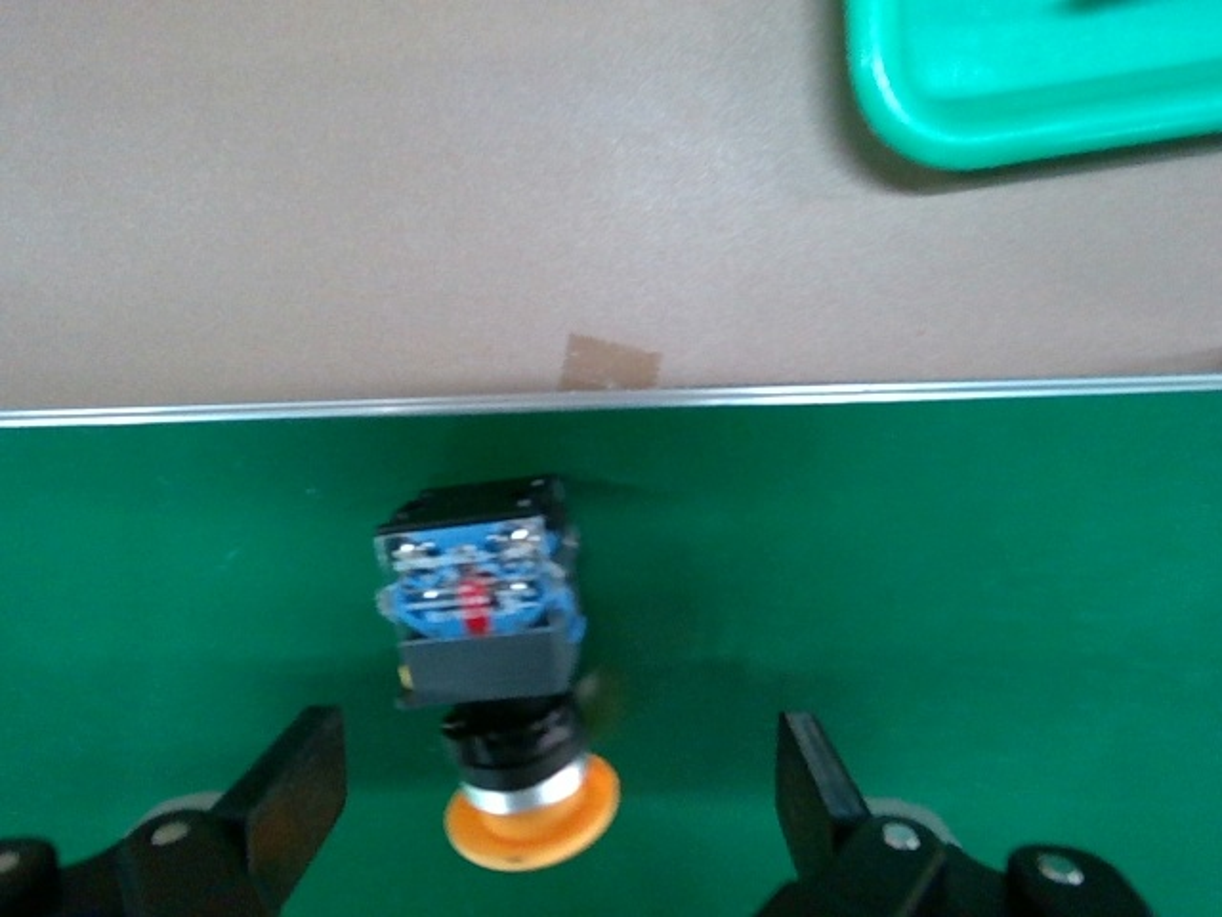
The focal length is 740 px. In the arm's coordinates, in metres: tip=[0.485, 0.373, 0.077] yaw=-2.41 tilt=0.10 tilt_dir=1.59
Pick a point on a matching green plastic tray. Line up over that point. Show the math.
Matching green plastic tray: pixel (969, 85)
Going straight down, the gripper lands at: (567, 730)
Error right in the picture ≈ 0.107 m
Error up in the picture ≈ 0.154 m
Picture right, in the arm's axes = (cos(yaw), sin(yaw)) = (cos(-2.41), sin(-2.41)) = (-0.744, -0.668)
Picture up, in the arm's axes = (-sin(yaw), cos(yaw)) = (0.668, -0.744)
Move = error right · picture right + error up · picture up = 0.107 · (-0.744, -0.668) + 0.154 · (0.668, -0.744) = (0.023, -0.186) m
Goal = tip + move = (0.485, 0.373) + (0.023, -0.186) = (0.508, 0.187) m
Distance to move = √(0.023² + (-0.186)²) = 0.187 m
Lined up before moving (within 0.02 m)? 0.187 ≥ 0.02, so no
